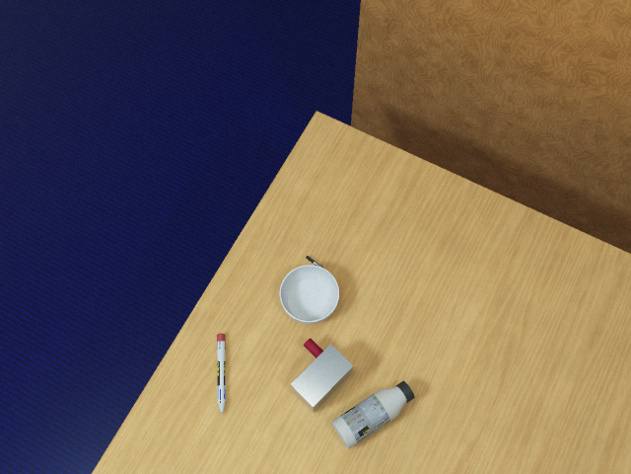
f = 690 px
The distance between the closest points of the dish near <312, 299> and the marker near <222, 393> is 0.101m.
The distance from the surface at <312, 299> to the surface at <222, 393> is 0.204m.
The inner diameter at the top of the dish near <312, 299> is 0.090m.
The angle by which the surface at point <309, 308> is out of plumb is 90°.
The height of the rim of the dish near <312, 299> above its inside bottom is 0.036m.
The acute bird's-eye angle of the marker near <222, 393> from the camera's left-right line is 87°.
